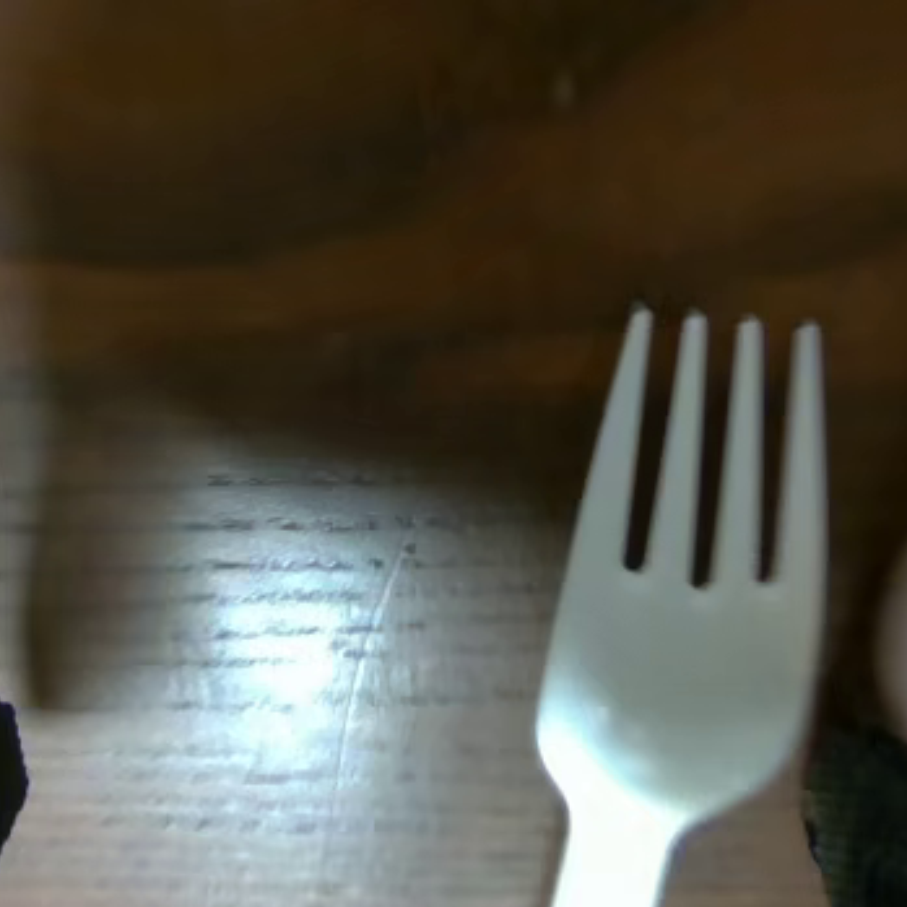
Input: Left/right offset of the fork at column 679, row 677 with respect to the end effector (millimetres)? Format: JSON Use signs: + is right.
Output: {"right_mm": 27}
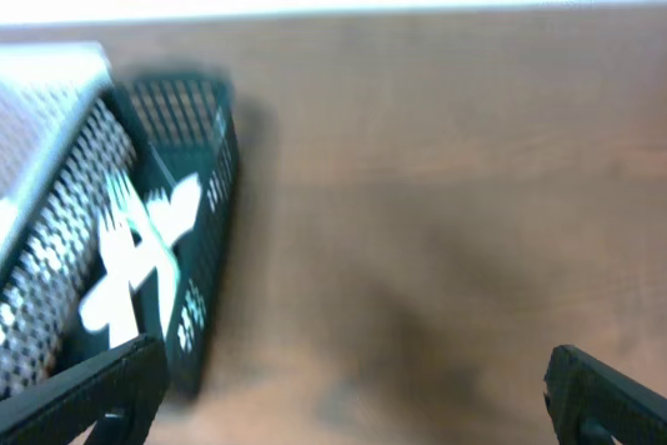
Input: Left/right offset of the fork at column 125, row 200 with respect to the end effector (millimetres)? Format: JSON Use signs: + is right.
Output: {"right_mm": -204}
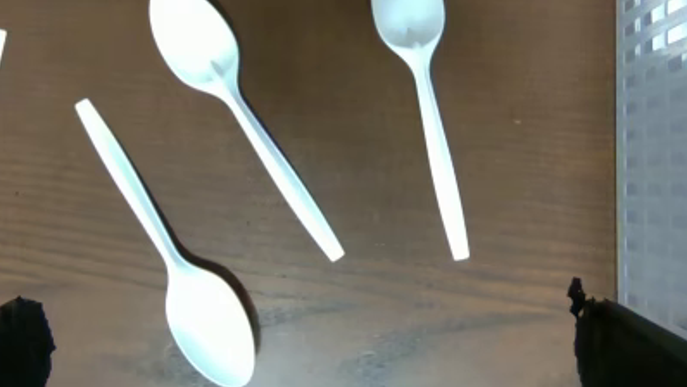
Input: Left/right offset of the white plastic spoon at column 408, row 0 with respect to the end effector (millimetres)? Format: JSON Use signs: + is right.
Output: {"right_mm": 53}
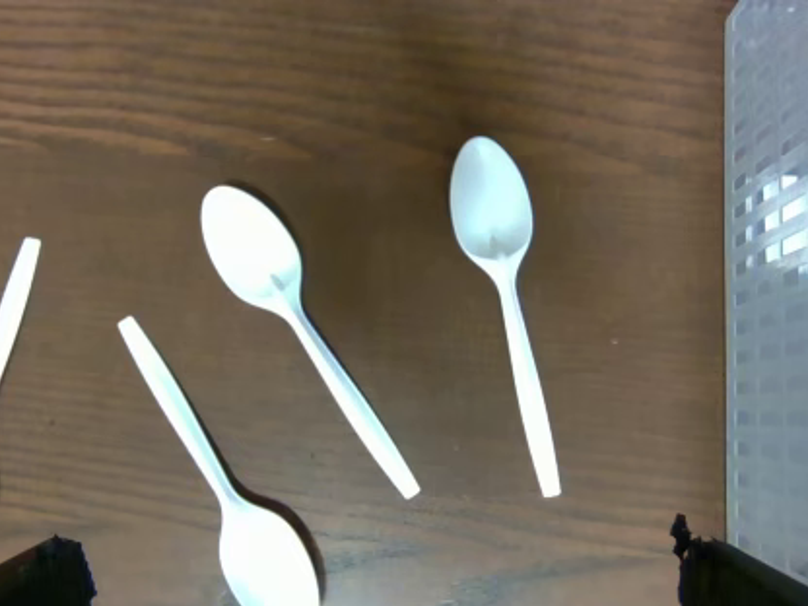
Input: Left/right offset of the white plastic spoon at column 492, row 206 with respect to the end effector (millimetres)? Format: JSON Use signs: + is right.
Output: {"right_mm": 53}
